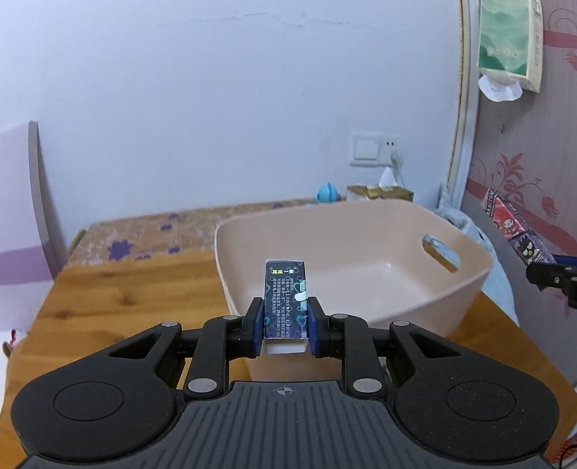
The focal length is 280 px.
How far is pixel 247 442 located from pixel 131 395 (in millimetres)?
30

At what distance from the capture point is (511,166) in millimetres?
593

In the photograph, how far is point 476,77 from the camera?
617 mm

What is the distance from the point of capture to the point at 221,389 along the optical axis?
0.060m

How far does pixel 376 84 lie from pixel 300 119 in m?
0.227

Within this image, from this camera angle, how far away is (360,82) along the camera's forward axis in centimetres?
61.2

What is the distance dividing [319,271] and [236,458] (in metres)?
0.388

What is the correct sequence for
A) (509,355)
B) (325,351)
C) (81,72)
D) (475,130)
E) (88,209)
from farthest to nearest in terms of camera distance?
(475,130), (88,209), (81,72), (509,355), (325,351)

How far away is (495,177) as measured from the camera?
66.2 cm

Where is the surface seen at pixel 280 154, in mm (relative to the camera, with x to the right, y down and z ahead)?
(-19, -190, 651)

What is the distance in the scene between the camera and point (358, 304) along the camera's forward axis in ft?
1.233

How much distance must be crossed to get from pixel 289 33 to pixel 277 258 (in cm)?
50.2

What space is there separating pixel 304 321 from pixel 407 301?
301mm

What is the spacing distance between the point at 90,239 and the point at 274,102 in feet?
1.699

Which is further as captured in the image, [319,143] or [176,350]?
[319,143]

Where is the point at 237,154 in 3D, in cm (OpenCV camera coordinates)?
(-11.8, -18.6, 62.2)

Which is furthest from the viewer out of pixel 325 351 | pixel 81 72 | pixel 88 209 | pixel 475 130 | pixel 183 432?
pixel 475 130

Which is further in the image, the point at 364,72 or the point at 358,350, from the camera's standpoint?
the point at 364,72

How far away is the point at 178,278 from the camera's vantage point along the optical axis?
0.415 m

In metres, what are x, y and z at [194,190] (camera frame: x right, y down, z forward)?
(-0.222, -0.104, 0.634)

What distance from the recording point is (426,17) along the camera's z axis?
0.547 m

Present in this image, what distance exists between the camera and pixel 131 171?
1.853ft

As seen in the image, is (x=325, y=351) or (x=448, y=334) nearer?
(x=325, y=351)
